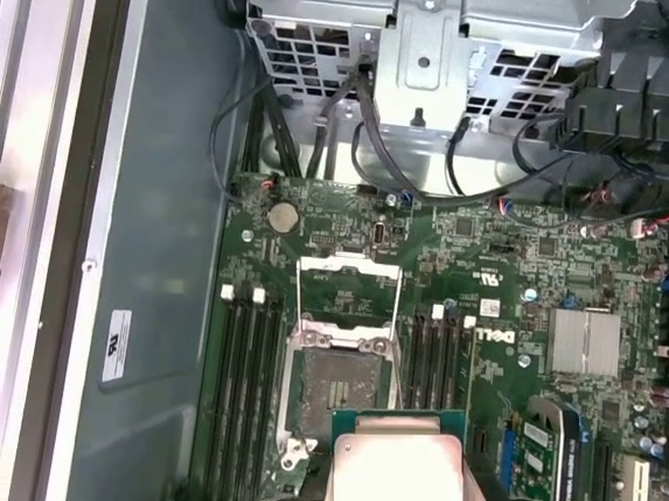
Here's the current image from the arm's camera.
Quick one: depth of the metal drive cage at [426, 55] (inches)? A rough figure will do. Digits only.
9
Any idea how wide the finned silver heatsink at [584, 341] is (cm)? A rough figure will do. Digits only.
5
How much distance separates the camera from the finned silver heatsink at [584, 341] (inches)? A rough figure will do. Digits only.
12
